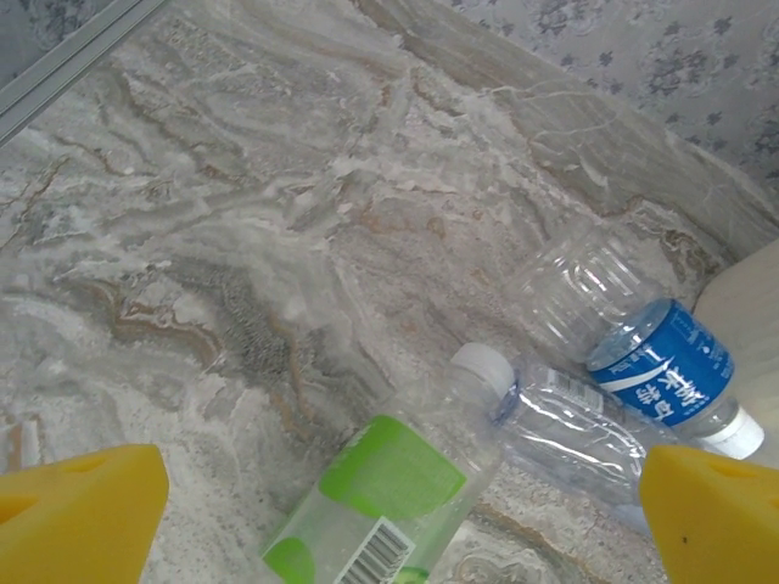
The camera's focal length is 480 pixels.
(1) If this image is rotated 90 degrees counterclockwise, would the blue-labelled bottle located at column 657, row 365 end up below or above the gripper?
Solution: above
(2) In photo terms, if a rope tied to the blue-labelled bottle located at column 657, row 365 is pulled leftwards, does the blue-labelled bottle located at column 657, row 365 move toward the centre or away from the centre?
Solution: toward the centre
